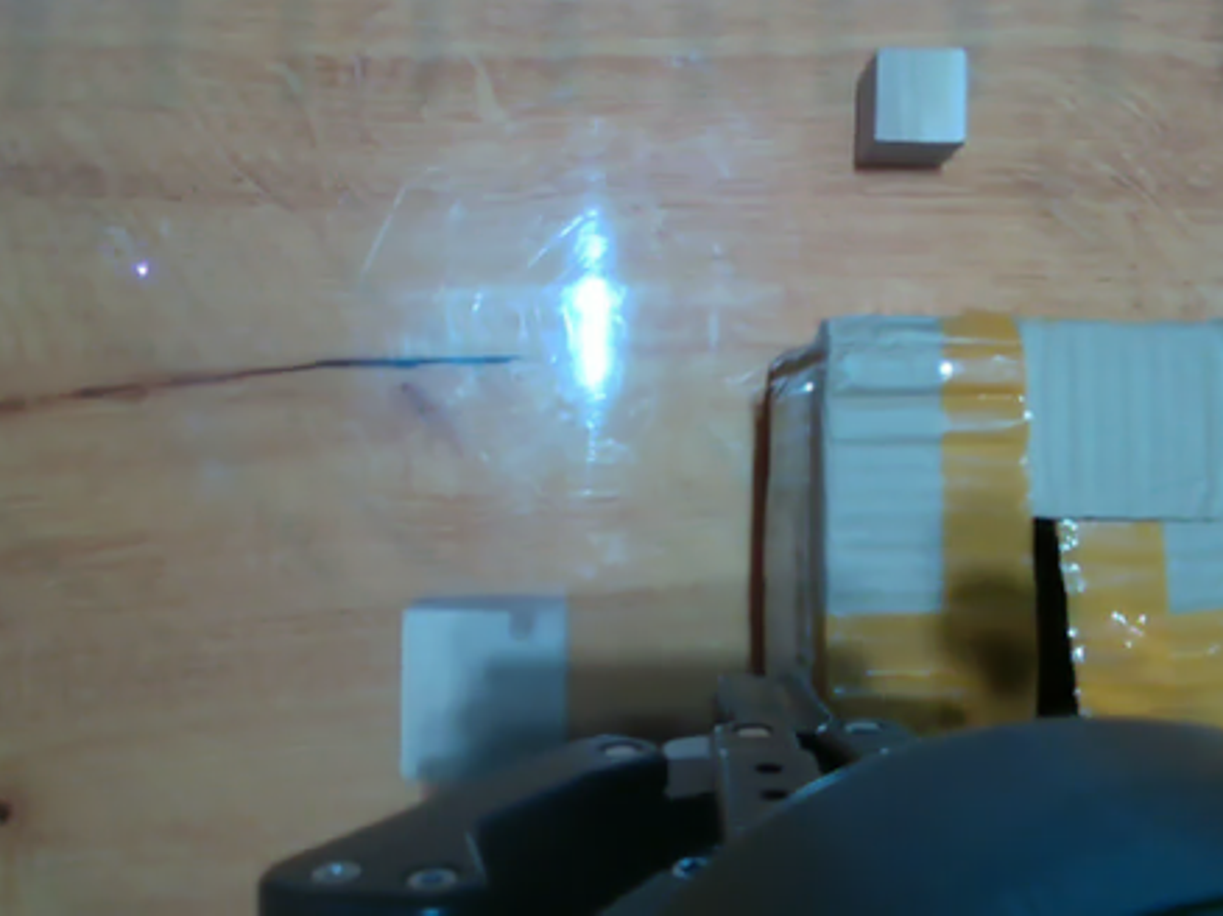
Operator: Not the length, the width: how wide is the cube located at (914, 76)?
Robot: 1.3 inches
